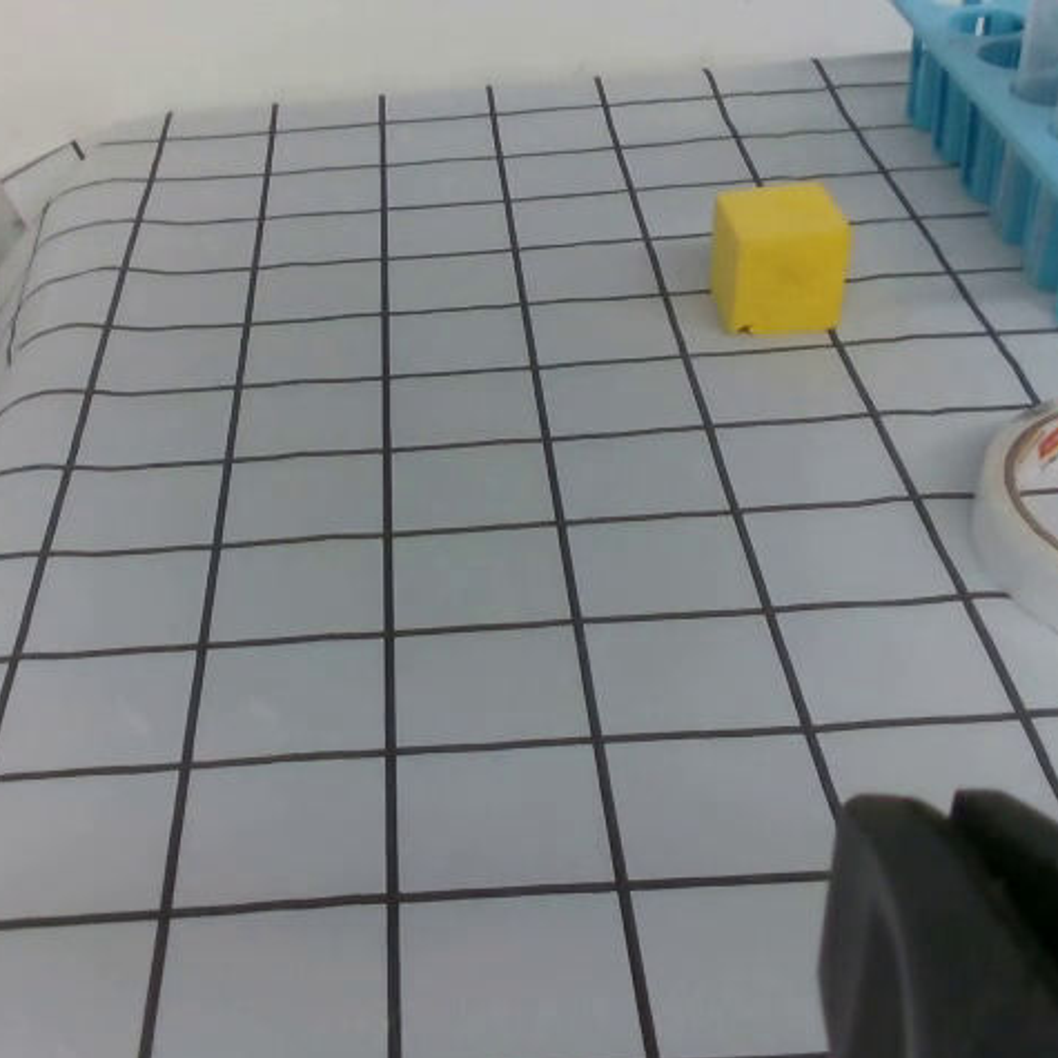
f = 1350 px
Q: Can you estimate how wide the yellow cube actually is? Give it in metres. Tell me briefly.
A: The estimated width of the yellow cube is 0.046 m.
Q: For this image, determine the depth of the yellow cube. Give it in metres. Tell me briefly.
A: The camera is separated from the yellow cube by 0.449 m.
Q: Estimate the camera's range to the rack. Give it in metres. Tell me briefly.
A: The camera sees the rack at a depth of 0.464 m.
